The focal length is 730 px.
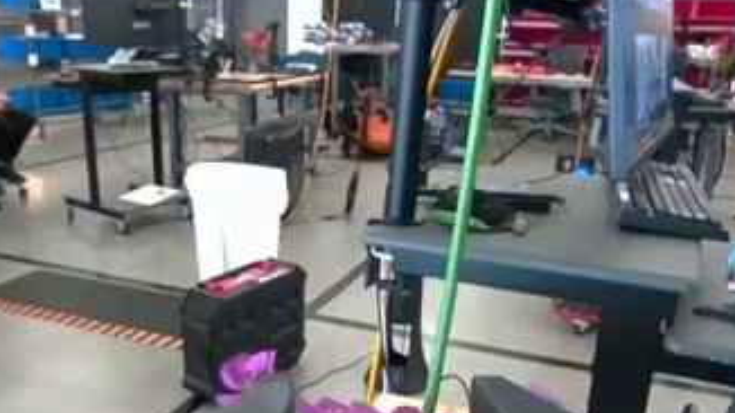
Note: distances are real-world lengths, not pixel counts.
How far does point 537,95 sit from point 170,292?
379.2 cm

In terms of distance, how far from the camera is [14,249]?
3.958 meters

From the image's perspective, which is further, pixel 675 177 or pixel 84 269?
pixel 84 269

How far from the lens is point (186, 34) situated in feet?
14.510

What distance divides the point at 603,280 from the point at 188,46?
12.918 feet

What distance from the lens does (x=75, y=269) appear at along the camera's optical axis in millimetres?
3677

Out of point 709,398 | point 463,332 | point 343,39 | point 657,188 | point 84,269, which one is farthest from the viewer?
point 343,39

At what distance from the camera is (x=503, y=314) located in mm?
3348

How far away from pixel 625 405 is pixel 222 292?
5.521ft

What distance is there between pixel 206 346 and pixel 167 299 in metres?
1.054

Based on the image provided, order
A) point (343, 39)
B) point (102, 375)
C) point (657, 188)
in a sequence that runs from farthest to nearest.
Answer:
point (343, 39) → point (102, 375) → point (657, 188)

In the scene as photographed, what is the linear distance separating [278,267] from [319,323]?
57.5cm

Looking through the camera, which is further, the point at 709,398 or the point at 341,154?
the point at 341,154

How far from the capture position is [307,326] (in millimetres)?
3136

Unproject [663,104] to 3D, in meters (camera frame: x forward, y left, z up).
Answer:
(1.221, -0.472, 0.159)

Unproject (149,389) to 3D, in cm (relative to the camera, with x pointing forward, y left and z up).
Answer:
(255.1, 79.1, -66.2)

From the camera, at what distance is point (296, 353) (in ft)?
9.069

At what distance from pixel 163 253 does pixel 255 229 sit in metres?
0.966

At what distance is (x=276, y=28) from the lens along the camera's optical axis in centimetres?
544.6

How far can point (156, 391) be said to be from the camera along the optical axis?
253.5cm

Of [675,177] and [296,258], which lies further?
[296,258]

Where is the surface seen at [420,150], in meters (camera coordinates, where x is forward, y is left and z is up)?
(1.108, -0.076, 0.081)

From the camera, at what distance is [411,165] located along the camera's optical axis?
1104mm
